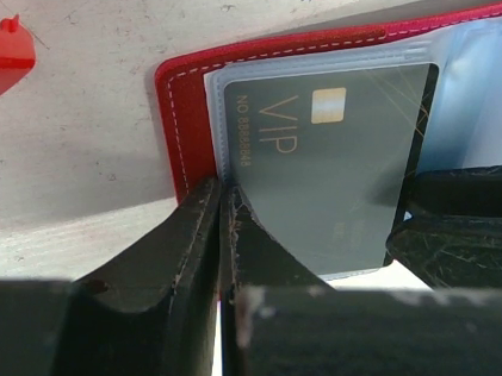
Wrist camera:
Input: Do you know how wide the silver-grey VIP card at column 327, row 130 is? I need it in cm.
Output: 5.7cm
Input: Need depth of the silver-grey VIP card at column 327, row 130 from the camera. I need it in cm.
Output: 14.4cm
